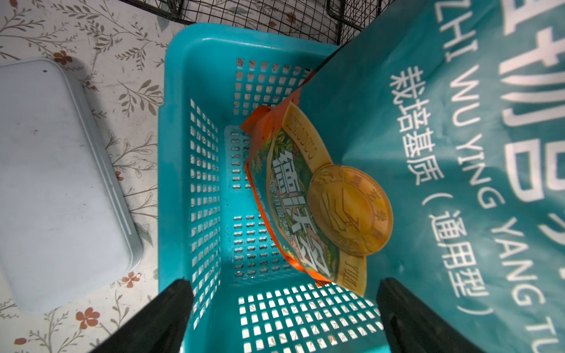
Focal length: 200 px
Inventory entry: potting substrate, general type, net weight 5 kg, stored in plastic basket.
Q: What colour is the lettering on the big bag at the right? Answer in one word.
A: White
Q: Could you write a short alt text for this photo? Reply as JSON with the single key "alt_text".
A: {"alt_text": "A teal bag with white Chinese lettering leaning into a turquoise plastic basket on a floral-patterned surface"}
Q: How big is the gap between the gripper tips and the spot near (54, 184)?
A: roughly 22.0 cm
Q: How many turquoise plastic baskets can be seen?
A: There is one turquoise plastic basket.
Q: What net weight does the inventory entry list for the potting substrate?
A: The inventory entry lists a net weight of 5 kg.
